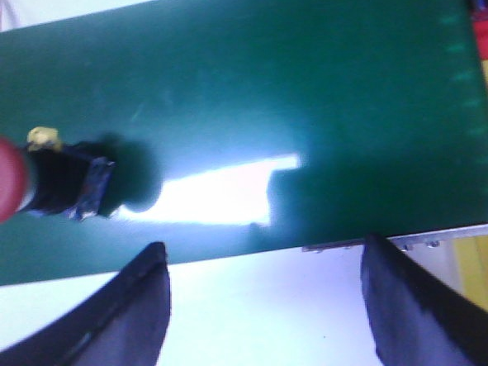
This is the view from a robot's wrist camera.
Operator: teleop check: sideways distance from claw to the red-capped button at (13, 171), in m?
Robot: 0.100m to the left
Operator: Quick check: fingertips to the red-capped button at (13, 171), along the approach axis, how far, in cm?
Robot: Roughly 4.9cm
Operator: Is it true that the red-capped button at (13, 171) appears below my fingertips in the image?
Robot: No
